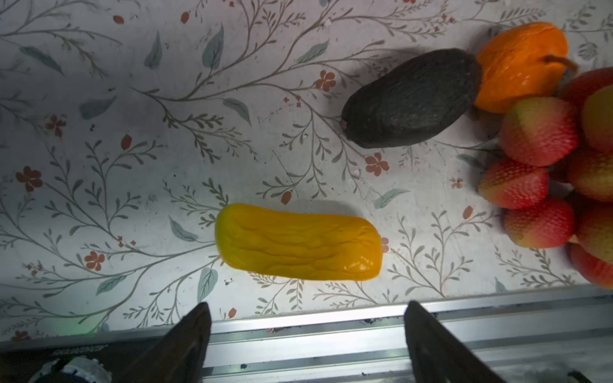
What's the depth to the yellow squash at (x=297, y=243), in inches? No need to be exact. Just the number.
5
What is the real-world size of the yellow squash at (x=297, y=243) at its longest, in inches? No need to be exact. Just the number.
4
